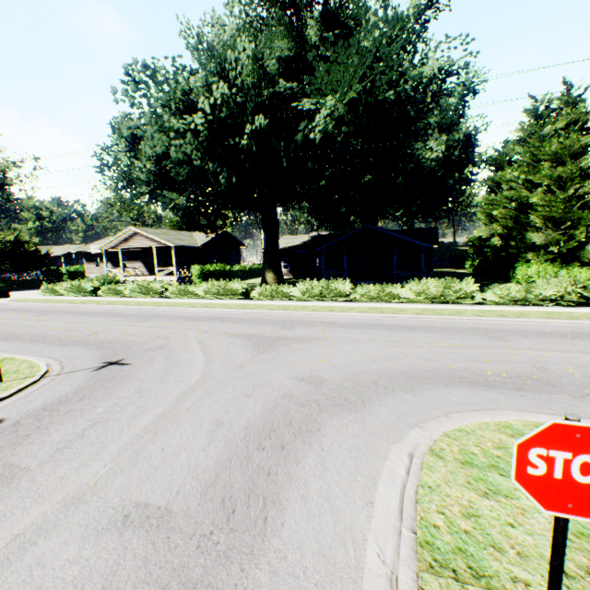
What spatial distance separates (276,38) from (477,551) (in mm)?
26481

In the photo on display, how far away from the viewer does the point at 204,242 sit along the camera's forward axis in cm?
3628

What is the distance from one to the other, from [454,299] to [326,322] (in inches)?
309

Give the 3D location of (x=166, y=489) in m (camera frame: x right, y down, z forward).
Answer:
(-1.84, 2.78, 4.22)

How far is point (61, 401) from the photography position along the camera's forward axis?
6.90 meters

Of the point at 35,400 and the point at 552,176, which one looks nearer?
the point at 35,400

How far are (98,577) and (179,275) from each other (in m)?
36.1

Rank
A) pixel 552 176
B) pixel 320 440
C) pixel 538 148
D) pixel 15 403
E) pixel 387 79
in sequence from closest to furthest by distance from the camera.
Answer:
pixel 320 440 < pixel 15 403 < pixel 387 79 < pixel 552 176 < pixel 538 148

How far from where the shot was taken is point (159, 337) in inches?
477

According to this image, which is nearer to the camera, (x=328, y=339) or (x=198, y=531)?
(x=198, y=531)

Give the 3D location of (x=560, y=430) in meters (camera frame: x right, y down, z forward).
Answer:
(1.31, 0.67, 1.46)

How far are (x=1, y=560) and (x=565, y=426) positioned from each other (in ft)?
17.9

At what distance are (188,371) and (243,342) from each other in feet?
9.50

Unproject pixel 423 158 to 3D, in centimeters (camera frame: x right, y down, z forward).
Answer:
(1494, -1591, 3428)

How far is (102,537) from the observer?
11.5 feet

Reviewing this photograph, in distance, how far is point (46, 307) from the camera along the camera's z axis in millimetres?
21125

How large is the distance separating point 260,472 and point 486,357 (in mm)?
7697

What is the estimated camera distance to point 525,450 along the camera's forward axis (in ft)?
4.98

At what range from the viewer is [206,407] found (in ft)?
21.0

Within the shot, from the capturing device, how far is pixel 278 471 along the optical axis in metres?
4.49

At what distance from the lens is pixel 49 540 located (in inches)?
138

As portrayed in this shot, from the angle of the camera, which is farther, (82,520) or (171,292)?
(171,292)

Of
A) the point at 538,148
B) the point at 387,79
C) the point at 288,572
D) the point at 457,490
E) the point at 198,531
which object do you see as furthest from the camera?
the point at 538,148
